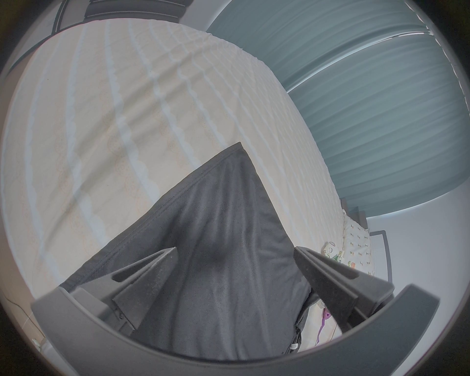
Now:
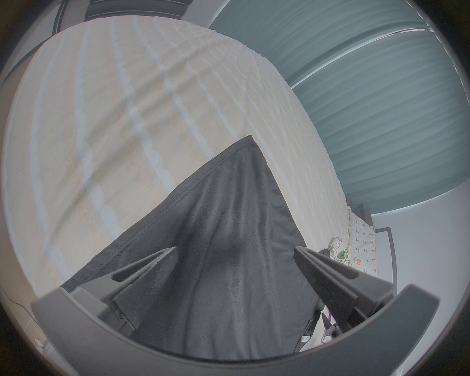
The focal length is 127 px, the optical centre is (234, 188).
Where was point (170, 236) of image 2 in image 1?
[155, 245]
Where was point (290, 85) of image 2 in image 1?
[286, 89]
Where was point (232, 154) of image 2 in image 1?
[219, 163]
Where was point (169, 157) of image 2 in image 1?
[154, 167]
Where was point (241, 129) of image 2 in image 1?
[231, 136]
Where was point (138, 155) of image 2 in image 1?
[125, 166]
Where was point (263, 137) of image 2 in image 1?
[254, 144]
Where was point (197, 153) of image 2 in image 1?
[183, 162]
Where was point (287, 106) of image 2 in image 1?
[281, 110]
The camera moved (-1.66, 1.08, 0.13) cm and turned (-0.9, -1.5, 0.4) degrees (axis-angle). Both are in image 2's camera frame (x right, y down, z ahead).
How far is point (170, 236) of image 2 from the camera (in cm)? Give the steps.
Match in image 1: (155, 245)
Lens distortion: too large to triangulate
Depth by eye ≈ 12.5 cm
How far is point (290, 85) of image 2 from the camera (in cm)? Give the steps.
Match in image 1: (286, 89)
Lens distortion: too large to triangulate
Depth by eye ≈ 104.5 cm
